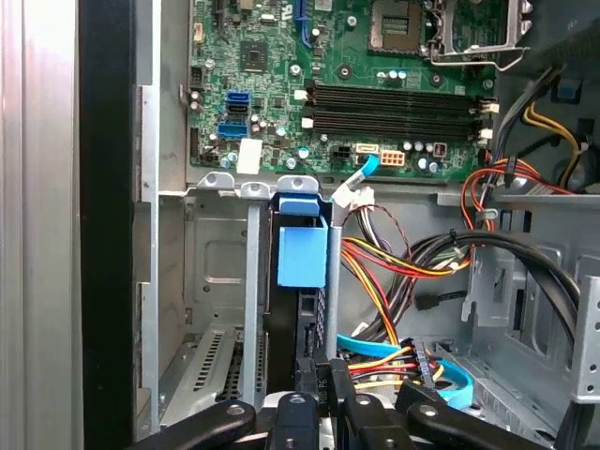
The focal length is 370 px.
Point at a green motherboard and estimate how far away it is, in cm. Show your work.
Position in the image: (338, 86)
Edges: (189, 82), (493, 92)
Apparent size = sqrt((493 - 189)^2 + (92 - 82)^2) = 304 px
Actual size: about 24.0 cm
Distance from the camera = focal length * actual size / apparent size = 370 * 24.0 / 304 = 29.2 cm
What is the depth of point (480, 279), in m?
0.27
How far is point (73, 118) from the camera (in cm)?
29.6
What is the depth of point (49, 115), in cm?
29.5
